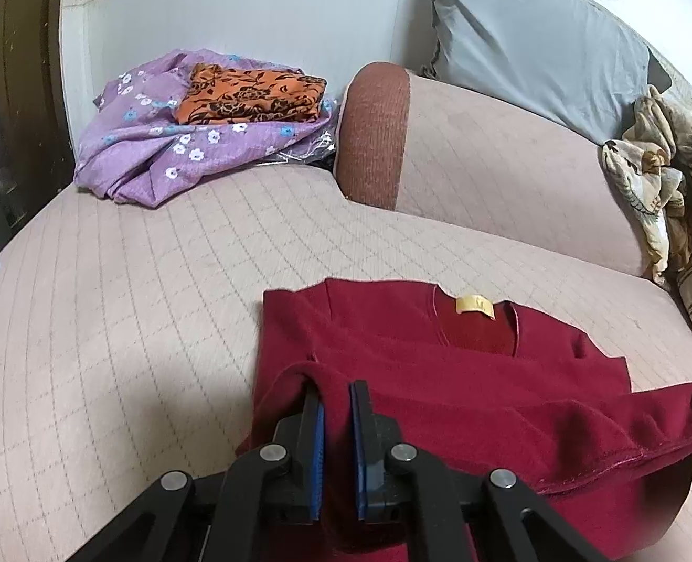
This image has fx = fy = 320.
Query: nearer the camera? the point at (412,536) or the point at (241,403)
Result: The point at (412,536).
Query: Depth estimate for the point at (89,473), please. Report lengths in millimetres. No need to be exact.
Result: Roughly 141mm.
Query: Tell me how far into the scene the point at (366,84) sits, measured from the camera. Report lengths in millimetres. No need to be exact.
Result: Roughly 476mm.
